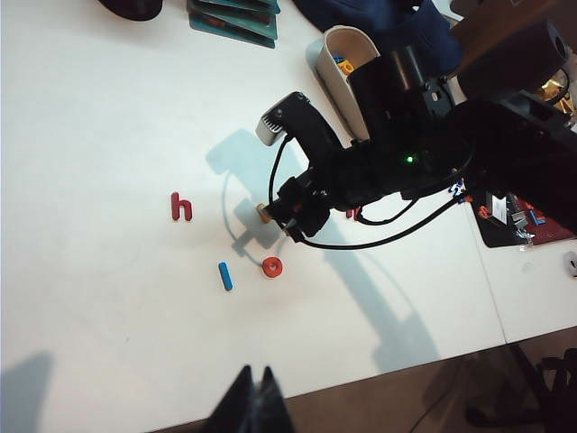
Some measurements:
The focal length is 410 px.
gap fingertips the blue bar:
36.6 centimeters.
